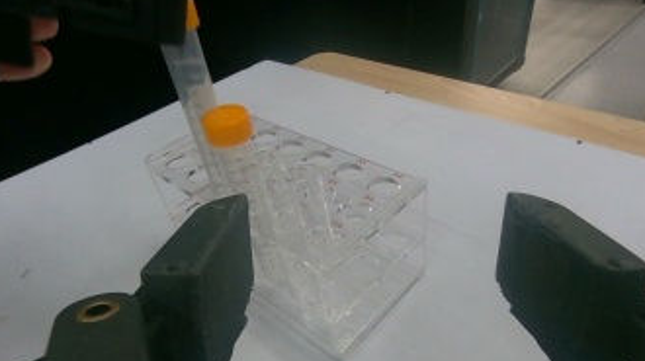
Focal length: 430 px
<question>What's the orange cap seen at (225, 121)'s width in centimeters? Roughly is fine.</question>
<answer>2 cm or so.</answer>
